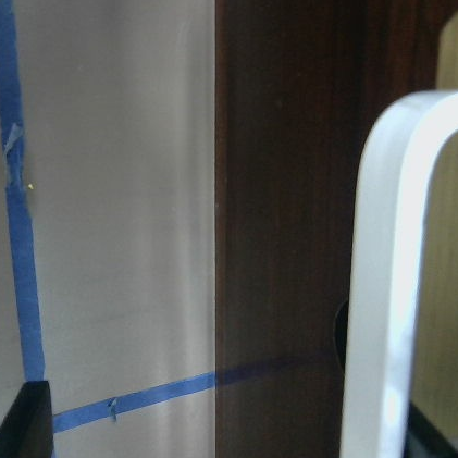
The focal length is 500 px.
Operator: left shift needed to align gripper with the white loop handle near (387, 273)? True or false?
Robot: false
